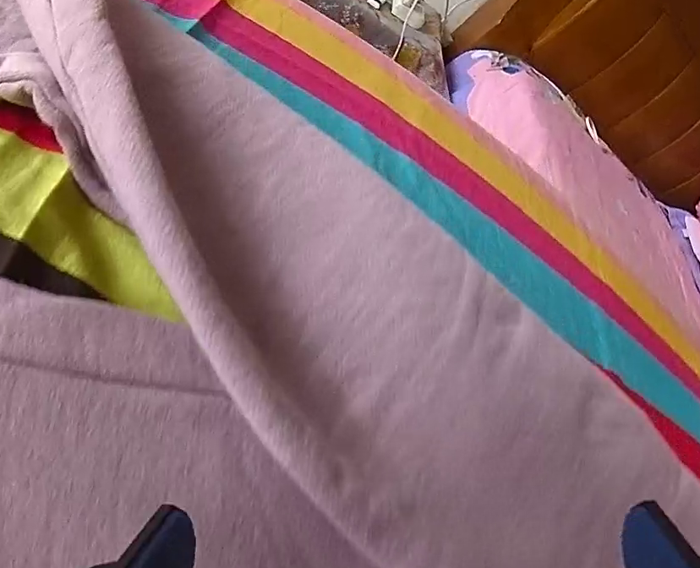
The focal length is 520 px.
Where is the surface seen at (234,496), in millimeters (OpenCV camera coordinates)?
(-36, 61, 143)

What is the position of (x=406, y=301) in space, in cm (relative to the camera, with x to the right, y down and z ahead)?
(2.0, 0.6, 18.6)

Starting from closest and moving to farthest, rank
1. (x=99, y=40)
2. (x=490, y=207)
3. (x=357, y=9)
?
1. (x=99, y=40)
2. (x=490, y=207)
3. (x=357, y=9)

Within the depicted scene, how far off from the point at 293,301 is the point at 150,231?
53 mm

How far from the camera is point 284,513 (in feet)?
0.486

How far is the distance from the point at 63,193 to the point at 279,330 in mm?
91

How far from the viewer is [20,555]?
9.9 centimetres

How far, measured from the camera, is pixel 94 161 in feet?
0.536

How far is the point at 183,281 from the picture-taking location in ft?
0.472

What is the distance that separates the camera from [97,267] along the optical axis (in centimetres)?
15.7

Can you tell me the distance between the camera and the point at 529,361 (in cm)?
20.8

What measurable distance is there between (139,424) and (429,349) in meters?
0.103

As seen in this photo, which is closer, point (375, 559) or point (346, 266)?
point (375, 559)

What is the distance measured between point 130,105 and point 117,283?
0.057 meters

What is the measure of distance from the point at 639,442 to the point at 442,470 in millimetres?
132

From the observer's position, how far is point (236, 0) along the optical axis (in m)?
0.294

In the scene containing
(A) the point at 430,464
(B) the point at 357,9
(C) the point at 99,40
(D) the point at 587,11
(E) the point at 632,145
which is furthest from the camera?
(E) the point at 632,145

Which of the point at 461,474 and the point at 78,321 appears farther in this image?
the point at 461,474

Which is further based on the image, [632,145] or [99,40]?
[632,145]

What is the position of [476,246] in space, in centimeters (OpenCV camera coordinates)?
(7.6, -2.4, 31.2)

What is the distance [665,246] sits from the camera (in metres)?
1.195

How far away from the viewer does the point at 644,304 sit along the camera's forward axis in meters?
0.483

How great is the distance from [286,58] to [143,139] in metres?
0.178
